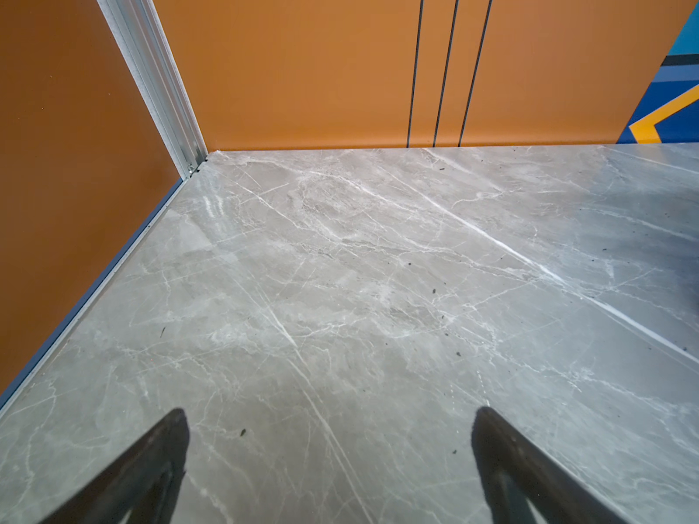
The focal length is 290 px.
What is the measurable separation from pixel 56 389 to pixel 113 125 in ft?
0.95

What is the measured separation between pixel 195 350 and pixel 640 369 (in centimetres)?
30.0

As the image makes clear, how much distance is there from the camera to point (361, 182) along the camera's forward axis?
353 mm

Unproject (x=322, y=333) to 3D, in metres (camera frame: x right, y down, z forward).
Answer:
(-0.021, 0.050, 0.221)

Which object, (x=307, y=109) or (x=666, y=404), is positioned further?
(x=307, y=109)

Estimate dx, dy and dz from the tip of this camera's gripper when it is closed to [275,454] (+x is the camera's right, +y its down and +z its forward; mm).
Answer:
(-38, 55, 75)

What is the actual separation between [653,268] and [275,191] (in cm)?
36.0

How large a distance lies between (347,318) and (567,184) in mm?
285

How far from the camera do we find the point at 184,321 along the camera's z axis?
0.765 feet

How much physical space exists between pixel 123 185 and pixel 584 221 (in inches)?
20.32

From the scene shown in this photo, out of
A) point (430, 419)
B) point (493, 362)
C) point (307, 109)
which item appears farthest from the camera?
point (307, 109)

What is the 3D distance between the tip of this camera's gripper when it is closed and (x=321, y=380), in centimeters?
10.7

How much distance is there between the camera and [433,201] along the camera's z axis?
32.1 centimetres

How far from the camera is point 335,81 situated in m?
0.39

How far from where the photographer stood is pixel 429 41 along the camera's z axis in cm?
35.4

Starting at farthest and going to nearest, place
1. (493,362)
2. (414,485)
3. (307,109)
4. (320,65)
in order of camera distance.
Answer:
(307,109) → (320,65) → (493,362) → (414,485)

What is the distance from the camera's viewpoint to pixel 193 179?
0.38 meters

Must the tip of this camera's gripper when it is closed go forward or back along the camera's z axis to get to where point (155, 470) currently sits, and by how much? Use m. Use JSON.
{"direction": "back", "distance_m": 0.021}

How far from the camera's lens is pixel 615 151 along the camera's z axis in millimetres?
366

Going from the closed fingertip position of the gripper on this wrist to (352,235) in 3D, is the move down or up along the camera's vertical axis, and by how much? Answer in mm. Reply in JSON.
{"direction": "up", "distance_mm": 75}

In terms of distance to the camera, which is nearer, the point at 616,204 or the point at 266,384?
the point at 266,384

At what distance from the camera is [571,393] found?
0.615 feet

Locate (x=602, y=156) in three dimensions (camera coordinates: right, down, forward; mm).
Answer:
(300, -118, 363)

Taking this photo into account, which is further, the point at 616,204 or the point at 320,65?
the point at 320,65

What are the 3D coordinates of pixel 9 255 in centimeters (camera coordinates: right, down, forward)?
(-30.2, -0.5, 24.5)

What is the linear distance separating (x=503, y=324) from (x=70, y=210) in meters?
0.42

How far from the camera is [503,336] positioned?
214mm
